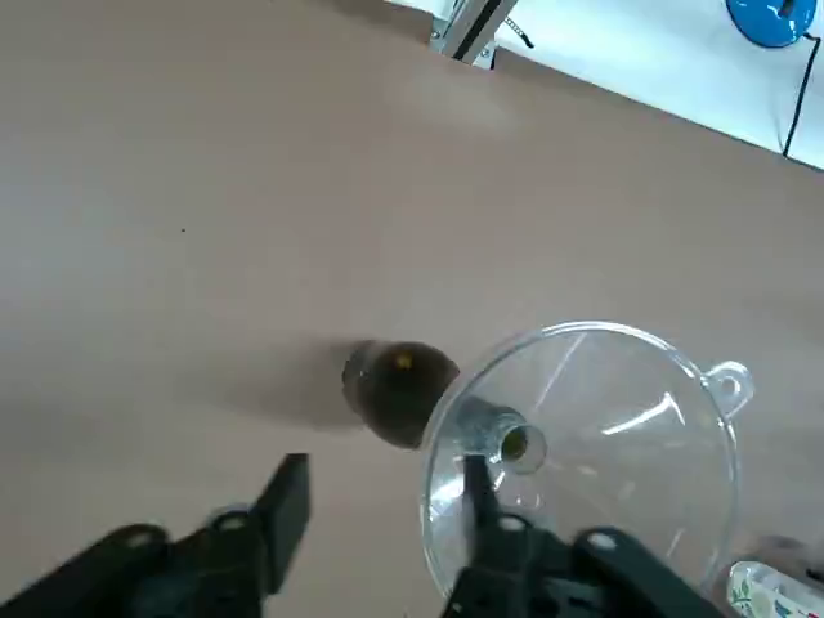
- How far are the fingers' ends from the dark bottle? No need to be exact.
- ~0.21 metres
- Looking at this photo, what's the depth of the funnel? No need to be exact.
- ~0.23 metres
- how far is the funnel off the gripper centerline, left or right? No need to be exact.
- 0.09 metres to the right
